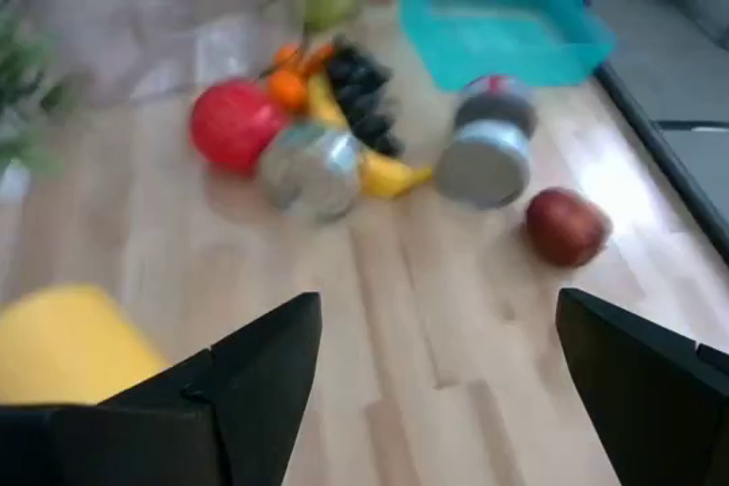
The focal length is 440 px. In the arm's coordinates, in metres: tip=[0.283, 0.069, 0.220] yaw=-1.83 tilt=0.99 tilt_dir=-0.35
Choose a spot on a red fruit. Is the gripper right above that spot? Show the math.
Red fruit: pixel (235, 124)
Spot straight below the gripper: (373, 469)
Gap right in the image ≈ -0.131 m
Gap up in the image ≈ 0.234 m
Image right, in the arm's axes = (cos(yaw), sin(yaw)) = (cos(-1.83), sin(-1.83)) = (-0.256, -0.967)
Image up, in the arm's axes = (-sin(yaw), cos(yaw)) = (0.967, -0.256)
Move = gap right · image right + gap up · image up = -0.131 · (-0.256, -0.967) + 0.234 · (0.967, -0.256) = (0.260, 0.067) m
New position = tip + move = (0.283, 0.069) + (0.260, 0.067) = (0.543, 0.136) m
Length of the move = √(0.260² + 0.067²) = 0.268 m
Lined up (within 0.02 m)? 0.268 ≥ 0.02, so no
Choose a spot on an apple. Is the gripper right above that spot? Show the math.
Apple: pixel (564, 226)
Spot straight below the gripper: (373, 469)
Gap right in the image ≈ 0.152 m
Gap up in the image ≈ 0.187 m
Image right, in the arm's axes = (cos(yaw), sin(yaw)) = (cos(-1.83), sin(-1.83)) = (-0.256, -0.967)
Image up, in the arm's axes = (-sin(yaw), cos(yaw)) = (0.967, -0.256)
Move = gap right · image right + gap up · image up = 0.152 · (-0.256, -0.967) + 0.187 · (0.967, -0.256) = (0.142, -0.195) m
New position = tip + move = (0.283, 0.069) + (0.142, -0.195) = (0.425, -0.126) m
Length of the move = √(0.142² + (-0.195)²) = 0.241 m
Lined up (within 0.02 m)? 0.241 ≥ 0.02, so no
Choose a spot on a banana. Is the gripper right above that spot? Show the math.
Banana: pixel (382, 172)
Spot straight below the gripper: (373, 469)
Gap right in the image ≈ -0.008 m, ignoring height (the point only appears right of the landing spot because of the viewpoint)
Gap up in the image ≈ 0.246 m
Image right, in the arm's axes = (cos(yaw), sin(yaw)) = (cos(-1.83), sin(-1.83)) = (-0.256, -0.967)
Image up, in the arm's axes = (-sin(yaw), cos(yaw)) = (0.967, -0.256)
Move = gap right · image right + gap up · image up = -0.008 · (-0.256, -0.967) + 0.246 · (0.967, -0.256) = (0.240, -0.055) m
New position = tip + move = (0.283, 0.069) + (0.240, -0.055) = (0.523, 0.014) m
Length of the move = √(0.240² + (-0.055)²) = 0.246 m
Lined up (within 0.02 m)? 0.246 ≥ 0.02, so no
